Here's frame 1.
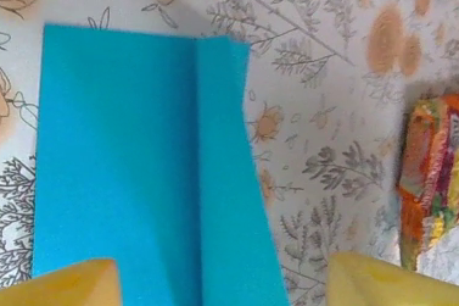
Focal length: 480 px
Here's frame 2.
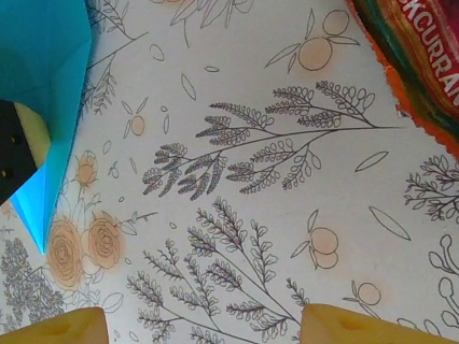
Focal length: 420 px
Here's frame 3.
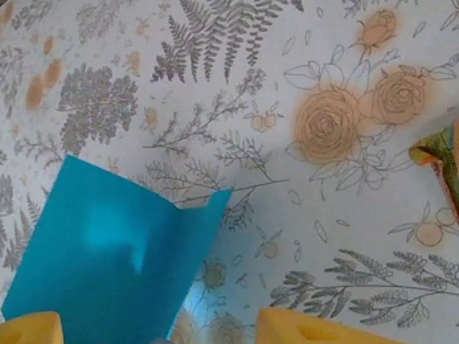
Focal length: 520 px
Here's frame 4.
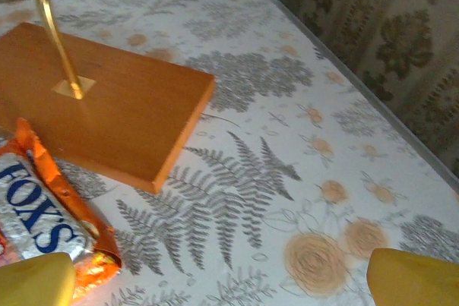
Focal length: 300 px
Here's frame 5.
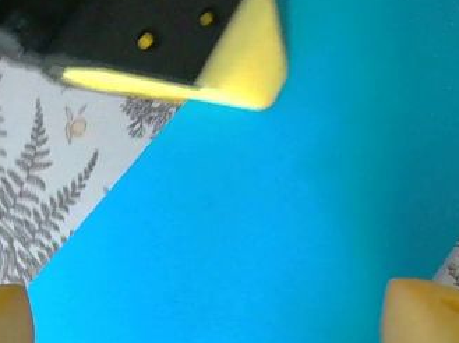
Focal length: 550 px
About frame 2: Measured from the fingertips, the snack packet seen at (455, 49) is 8.0 centimetres away.
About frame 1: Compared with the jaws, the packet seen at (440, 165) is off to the right.
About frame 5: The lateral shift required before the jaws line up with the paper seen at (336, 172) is 4.2 centimetres to the right.
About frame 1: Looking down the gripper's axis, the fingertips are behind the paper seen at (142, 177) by 8.5 centimetres.
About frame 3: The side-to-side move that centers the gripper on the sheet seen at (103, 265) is 3.0 centimetres to the left.
